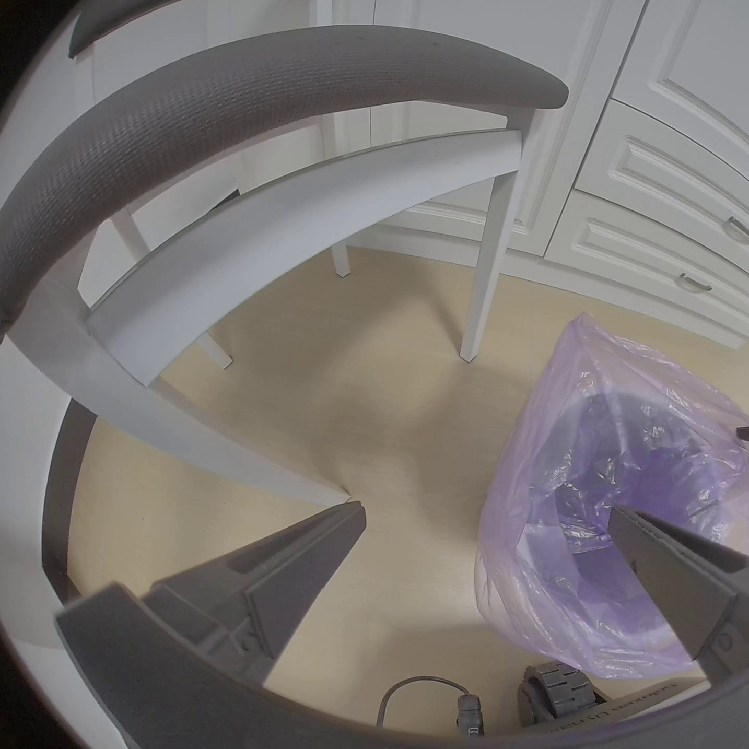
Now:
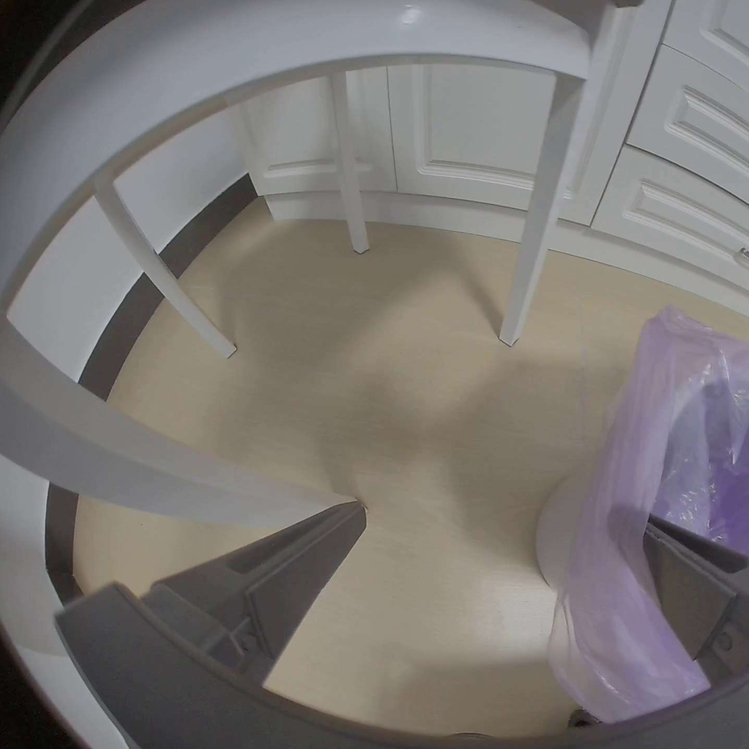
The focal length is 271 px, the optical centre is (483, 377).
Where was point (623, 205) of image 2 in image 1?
[572, 239]
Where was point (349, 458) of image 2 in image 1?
[334, 454]
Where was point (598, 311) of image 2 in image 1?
[547, 331]
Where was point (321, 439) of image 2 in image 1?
[310, 439]
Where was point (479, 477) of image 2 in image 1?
[440, 469]
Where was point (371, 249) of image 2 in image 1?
[352, 273]
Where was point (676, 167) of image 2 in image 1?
[618, 207]
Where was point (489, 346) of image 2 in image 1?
[451, 362]
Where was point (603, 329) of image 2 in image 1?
[550, 347]
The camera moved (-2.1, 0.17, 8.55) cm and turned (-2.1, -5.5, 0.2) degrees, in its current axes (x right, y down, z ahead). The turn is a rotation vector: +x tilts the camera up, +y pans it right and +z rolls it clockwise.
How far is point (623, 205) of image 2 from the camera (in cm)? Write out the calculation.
In image 1: (572, 239)
Lens distortion: too large to triangulate
Depth by eye ≈ 42.7 cm
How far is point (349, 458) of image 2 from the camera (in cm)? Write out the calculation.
In image 1: (334, 454)
Lens distortion: too large to triangulate
Depth by eye ≈ 32.2 cm
